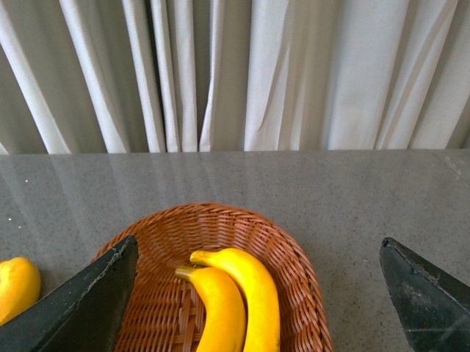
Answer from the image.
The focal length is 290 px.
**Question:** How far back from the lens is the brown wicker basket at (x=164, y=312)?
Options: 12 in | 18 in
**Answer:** 12 in

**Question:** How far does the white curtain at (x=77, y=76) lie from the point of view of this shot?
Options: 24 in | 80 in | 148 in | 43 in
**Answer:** 24 in

